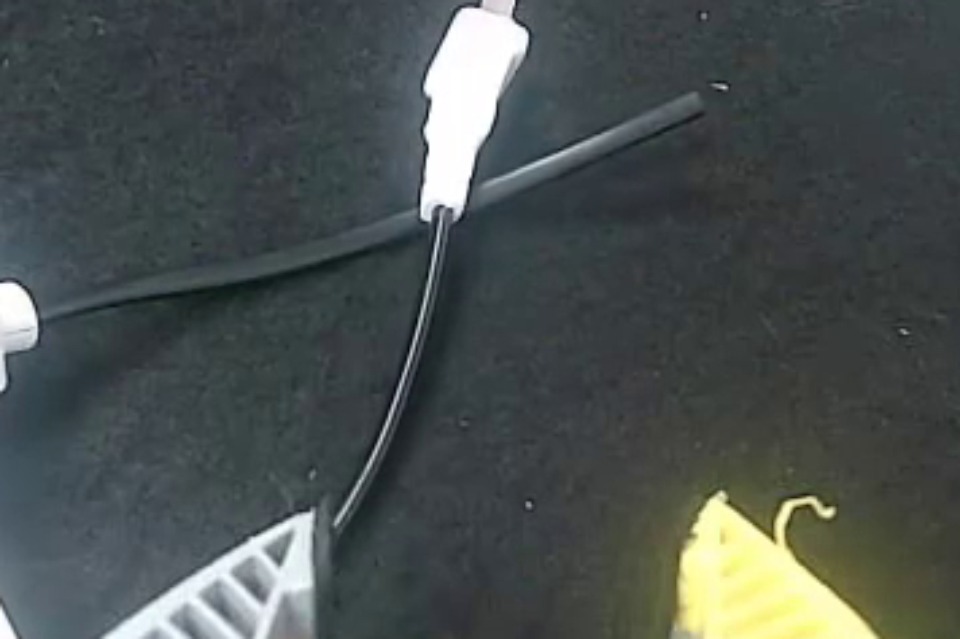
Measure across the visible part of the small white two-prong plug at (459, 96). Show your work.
Physical size ~ 1.5 cm
Edge pixels: (425, 83), (497, 112)
Size in pixels = sqrt((497 - 425)**2 + (112 - 83)**2) = 78 px
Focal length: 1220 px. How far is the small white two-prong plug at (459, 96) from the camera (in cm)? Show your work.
Distance = focal length * physical size / size in pixels = 1220 * 1.5 / 78 = 23.5 cm
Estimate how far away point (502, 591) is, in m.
0.193
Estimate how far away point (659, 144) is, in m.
0.249
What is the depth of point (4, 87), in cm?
22.7
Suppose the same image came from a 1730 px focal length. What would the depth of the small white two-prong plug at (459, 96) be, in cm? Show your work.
Distance = focal length * physical size / size in pixels = 1730 * 1.5 / 78 = 33.3 cm
